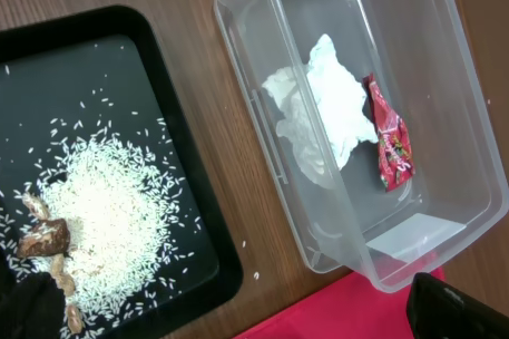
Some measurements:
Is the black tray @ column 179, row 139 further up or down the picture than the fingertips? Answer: up
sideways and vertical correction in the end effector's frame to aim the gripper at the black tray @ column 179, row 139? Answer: 5.3 cm to the left; 5.8 cm down
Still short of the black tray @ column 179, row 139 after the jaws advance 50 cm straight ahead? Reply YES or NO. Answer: NO
